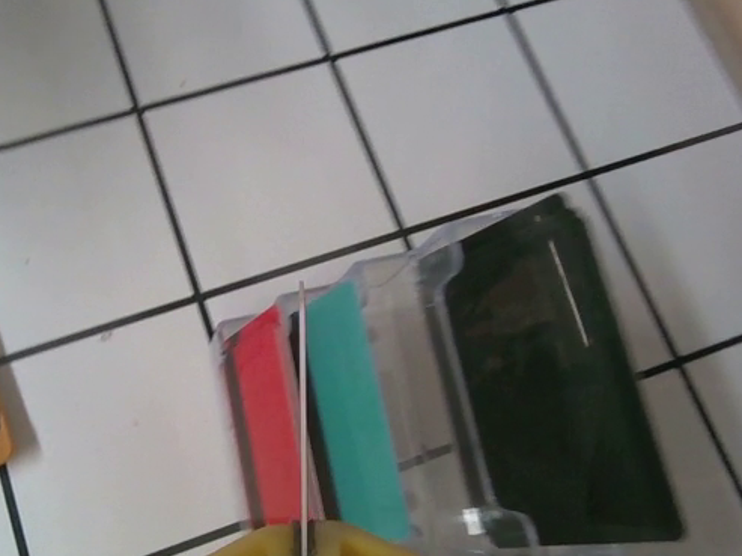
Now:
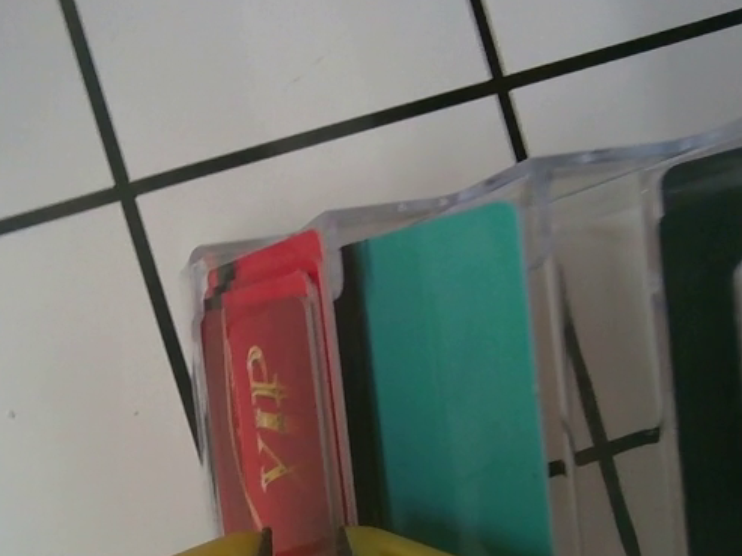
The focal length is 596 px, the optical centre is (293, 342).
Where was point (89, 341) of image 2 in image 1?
[180, 379]
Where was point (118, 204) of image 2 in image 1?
[195, 304]
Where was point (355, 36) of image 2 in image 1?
[321, 212]
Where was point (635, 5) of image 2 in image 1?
[472, 188]
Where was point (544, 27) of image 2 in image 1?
[423, 202]
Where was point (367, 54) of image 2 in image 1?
[328, 221]
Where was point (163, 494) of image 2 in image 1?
[223, 467]
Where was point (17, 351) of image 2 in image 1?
[139, 387]
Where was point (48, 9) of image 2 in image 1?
[158, 207]
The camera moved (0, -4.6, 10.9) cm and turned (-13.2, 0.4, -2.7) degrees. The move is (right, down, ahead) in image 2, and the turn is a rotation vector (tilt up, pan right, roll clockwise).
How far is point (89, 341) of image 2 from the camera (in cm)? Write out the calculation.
In image 1: (180, 379)
Lens distortion: small
Without the rotation = (180, 379) rotated by (13.2, -0.4, 2.7) degrees = (176, 235)
Parallax in y = 235 - 341 = -106 px
Pixels from centre = 235 - 342 = -107 px
Depth = (focal length * move down - pixels from centre * move ahead) / parallax = (596 * (-4.6) - (-107) * 10.9) / (-106) = (-2741.6 - (-1166.3)) / (-106) = -1575.3 / (-106) = 14.9 cm
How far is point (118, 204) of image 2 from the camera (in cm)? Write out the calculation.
In image 1: (195, 304)
Lens distortion: small
Without the rotation = (195, 304) rotated by (13.2, -0.4, 2.7) degrees = (192, 156)
Parallax in x = 192 - 118 = 74 px
Pixels from centre = 192 - 293 = -101 px
Depth = (focal length * move right - pixels from centre * move ahead) / parallax = (596 * 0 - (-101) * 10.9) / 74 = (0 - (-1100.9)) / 74 = 1100.9 / 74 = 14.9 cm
